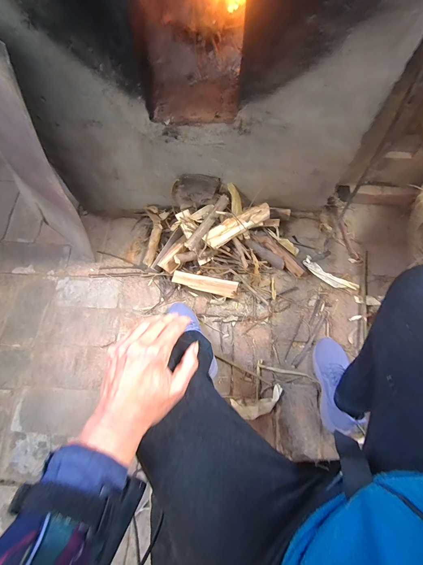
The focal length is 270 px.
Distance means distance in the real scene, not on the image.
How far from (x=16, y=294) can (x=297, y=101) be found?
974 millimetres

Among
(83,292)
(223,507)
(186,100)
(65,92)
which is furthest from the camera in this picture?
(83,292)

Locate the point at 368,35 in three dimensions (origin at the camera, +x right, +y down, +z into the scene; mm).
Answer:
(280, -439, 478)

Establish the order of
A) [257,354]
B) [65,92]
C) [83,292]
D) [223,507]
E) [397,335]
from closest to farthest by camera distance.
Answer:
[223,507]
[397,335]
[65,92]
[257,354]
[83,292]

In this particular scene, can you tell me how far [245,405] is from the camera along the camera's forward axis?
725mm

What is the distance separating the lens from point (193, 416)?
30.1cm

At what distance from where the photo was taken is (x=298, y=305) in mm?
834

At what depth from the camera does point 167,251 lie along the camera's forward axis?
0.87 metres

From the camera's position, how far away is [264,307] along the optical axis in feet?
2.70

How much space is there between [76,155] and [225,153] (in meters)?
0.42

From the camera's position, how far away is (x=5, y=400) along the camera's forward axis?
0.75 metres

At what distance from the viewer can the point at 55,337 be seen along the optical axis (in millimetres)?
803

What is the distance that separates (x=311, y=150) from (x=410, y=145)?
12.88 inches

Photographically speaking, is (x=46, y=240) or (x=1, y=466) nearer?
(x=1, y=466)

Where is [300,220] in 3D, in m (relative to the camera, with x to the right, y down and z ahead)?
(0.305, -0.212, 0.919)

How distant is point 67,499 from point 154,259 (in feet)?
2.39

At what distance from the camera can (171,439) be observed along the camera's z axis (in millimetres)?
289

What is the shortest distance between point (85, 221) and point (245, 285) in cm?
61.7

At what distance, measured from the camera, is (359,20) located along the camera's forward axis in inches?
18.05

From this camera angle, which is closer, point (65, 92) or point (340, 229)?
point (65, 92)

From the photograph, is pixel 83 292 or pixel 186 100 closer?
pixel 186 100

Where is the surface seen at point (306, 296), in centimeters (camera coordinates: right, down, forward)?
(30.1, 4.6, 84.8)

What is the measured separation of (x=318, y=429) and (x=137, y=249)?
0.77 m
